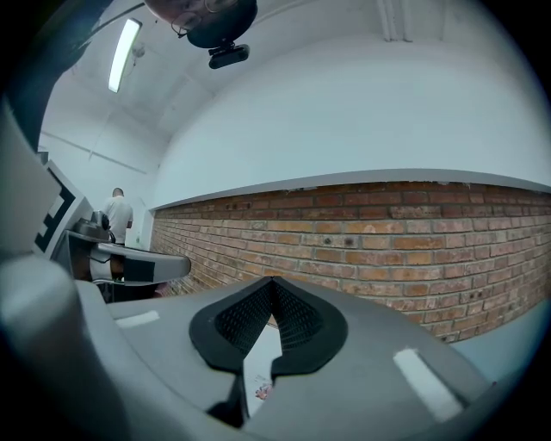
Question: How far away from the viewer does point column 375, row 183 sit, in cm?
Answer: The camera is 44.4 centimetres from point column 375, row 183.

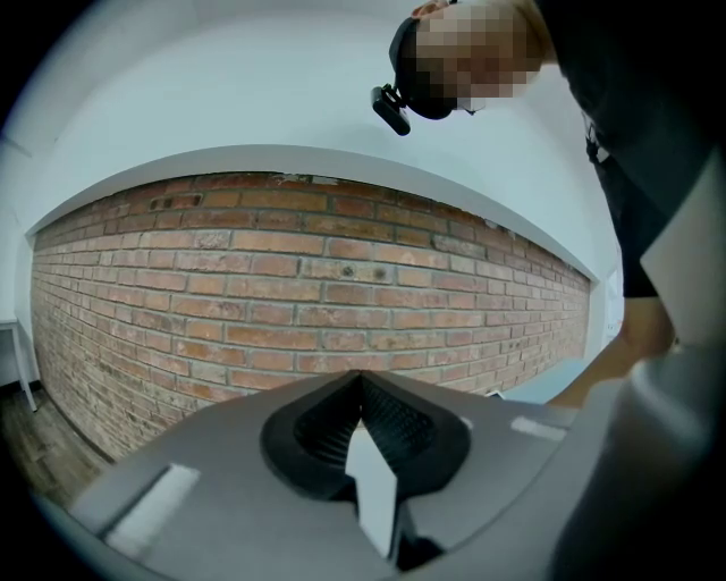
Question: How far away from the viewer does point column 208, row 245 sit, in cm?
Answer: The camera is 34.1 centimetres from point column 208, row 245.

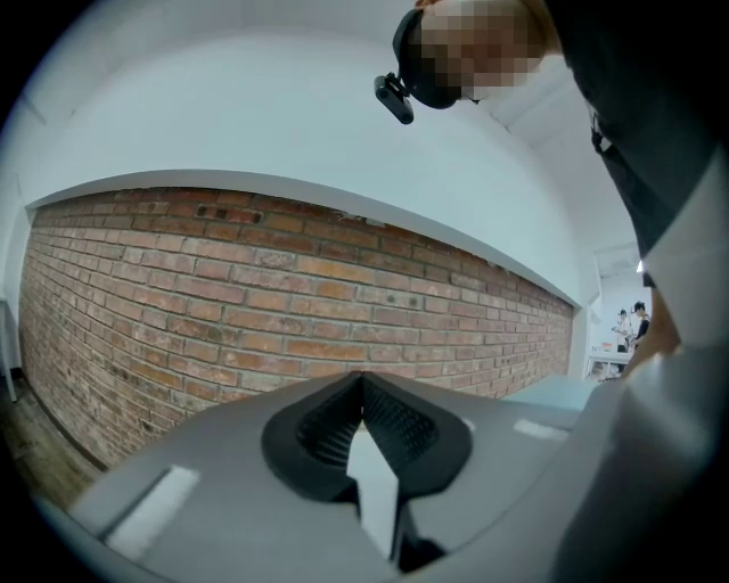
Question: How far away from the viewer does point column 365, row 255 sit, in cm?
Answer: The camera is 52.3 centimetres from point column 365, row 255.

